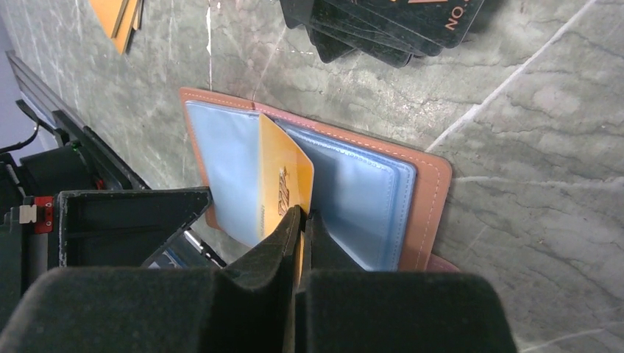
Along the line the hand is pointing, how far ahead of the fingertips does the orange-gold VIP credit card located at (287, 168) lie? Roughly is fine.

Estimated 0.02 m.

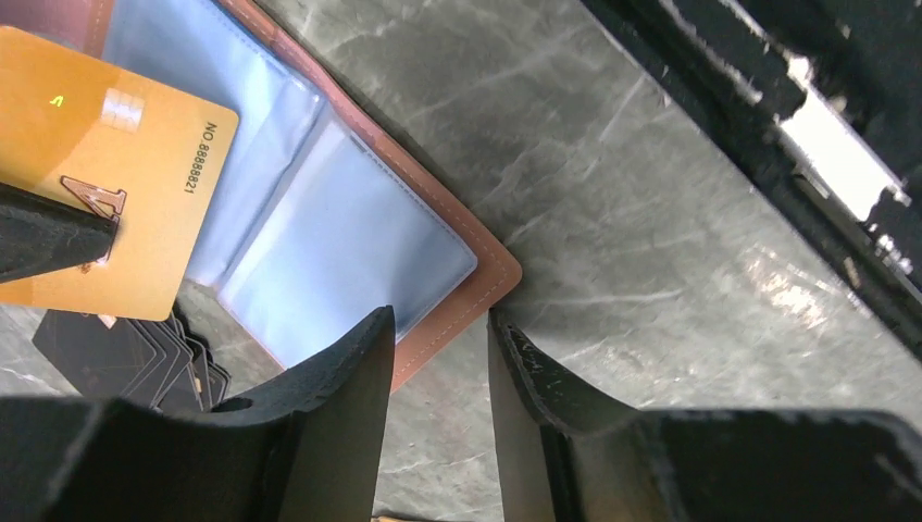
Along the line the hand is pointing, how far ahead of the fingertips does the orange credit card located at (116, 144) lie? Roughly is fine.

Estimated 0.03 m.

